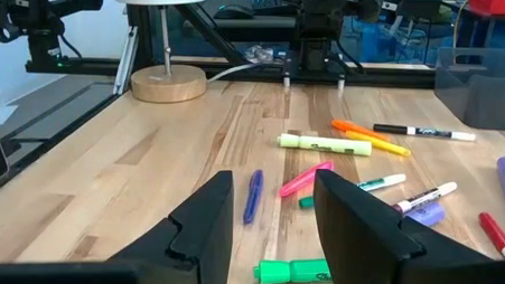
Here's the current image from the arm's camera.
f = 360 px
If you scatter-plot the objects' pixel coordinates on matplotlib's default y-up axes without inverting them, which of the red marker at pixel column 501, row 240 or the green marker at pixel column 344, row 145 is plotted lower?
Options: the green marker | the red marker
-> the green marker
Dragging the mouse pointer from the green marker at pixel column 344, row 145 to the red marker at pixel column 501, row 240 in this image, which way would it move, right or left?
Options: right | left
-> right
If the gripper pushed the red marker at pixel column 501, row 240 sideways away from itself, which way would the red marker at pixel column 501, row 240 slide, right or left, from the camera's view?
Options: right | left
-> right
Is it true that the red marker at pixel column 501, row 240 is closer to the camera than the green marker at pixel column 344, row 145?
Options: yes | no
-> yes
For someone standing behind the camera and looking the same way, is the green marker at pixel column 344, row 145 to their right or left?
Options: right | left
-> right
